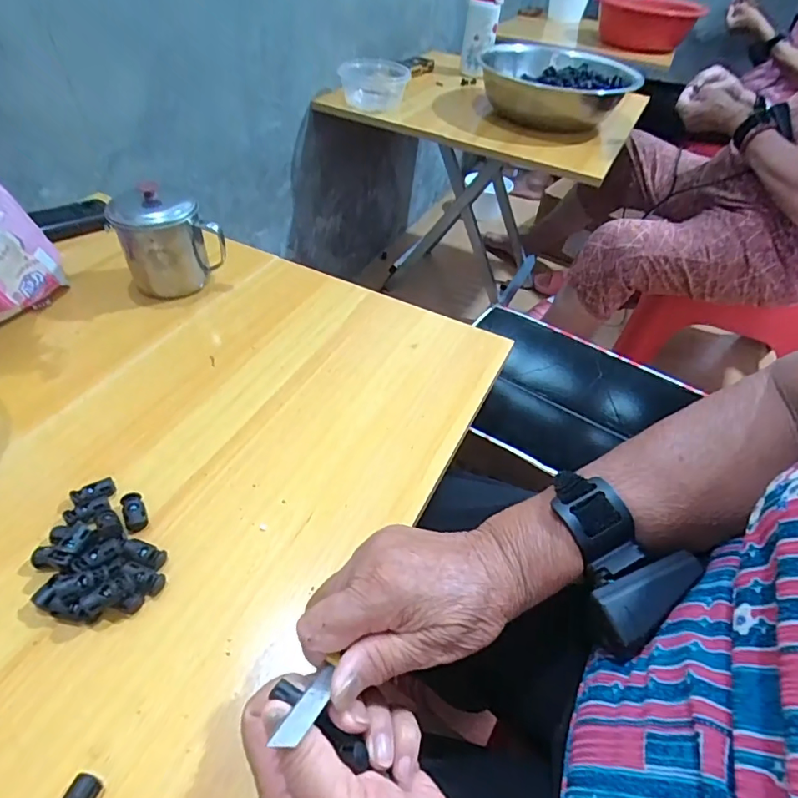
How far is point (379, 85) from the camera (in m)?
0.92
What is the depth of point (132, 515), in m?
0.34
